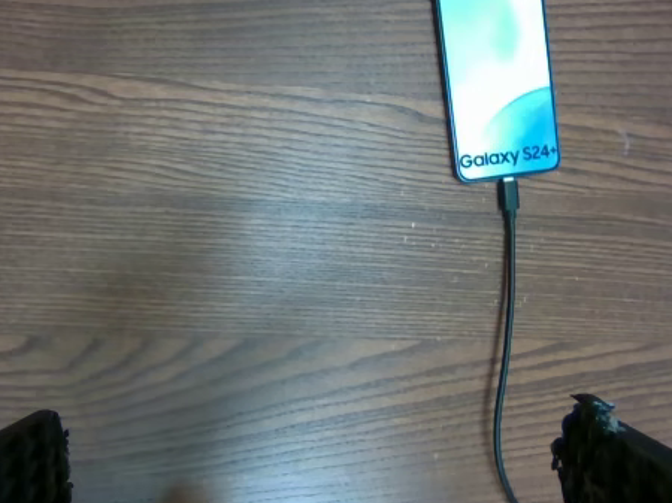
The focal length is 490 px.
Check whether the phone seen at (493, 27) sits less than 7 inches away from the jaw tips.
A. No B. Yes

A

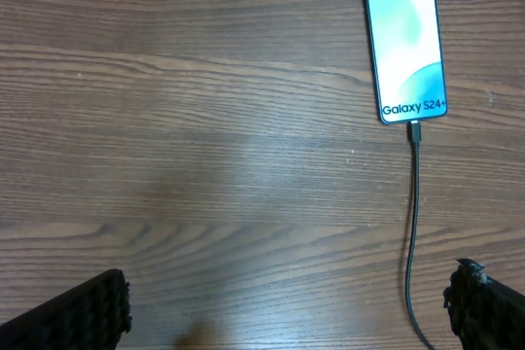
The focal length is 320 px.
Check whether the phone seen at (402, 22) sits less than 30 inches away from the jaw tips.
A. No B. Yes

B

